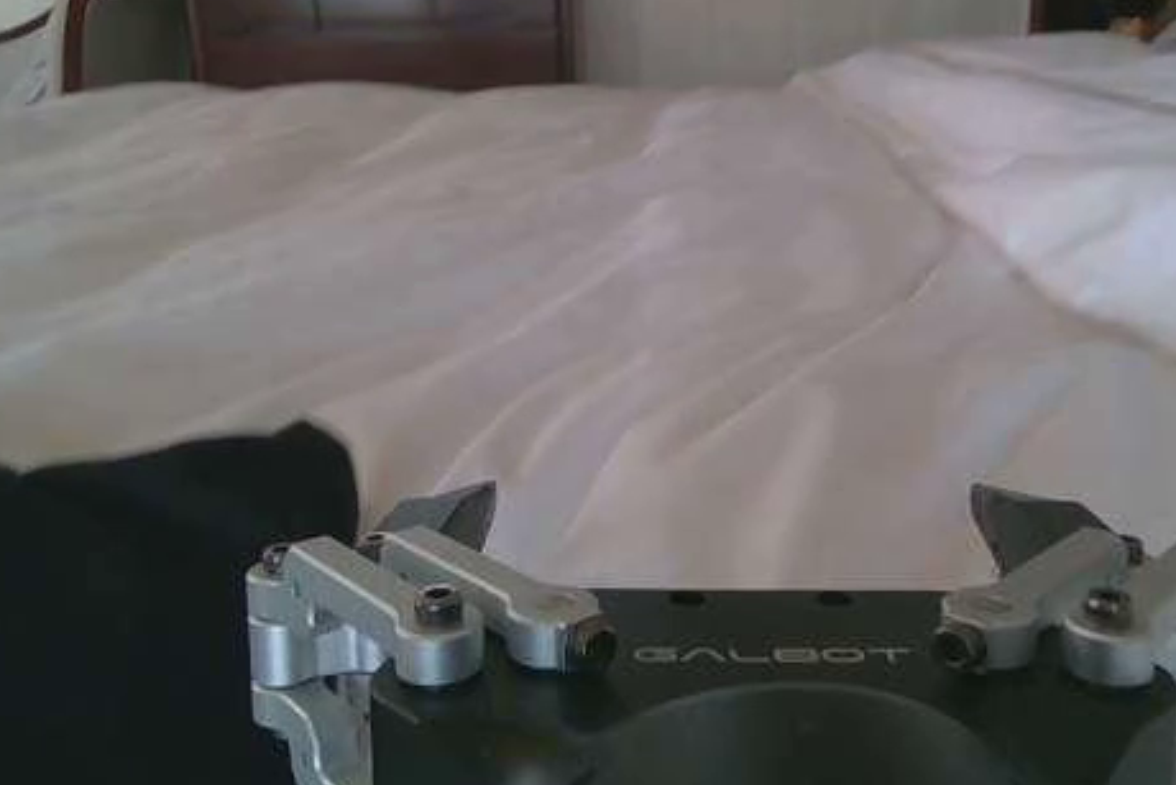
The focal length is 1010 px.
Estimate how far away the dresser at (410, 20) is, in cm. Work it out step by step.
True size ≈ 114.1 cm
Edge pixels: (187, 20), (571, 20)
Apparent size = 571 - 187 = 384 px
Distance from the camera = focal length * true size / apparent size = 1010 * 114.1 / 384 = 300.1 cm
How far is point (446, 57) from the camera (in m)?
3.00
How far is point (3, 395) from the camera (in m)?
0.41
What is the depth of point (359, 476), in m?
0.36
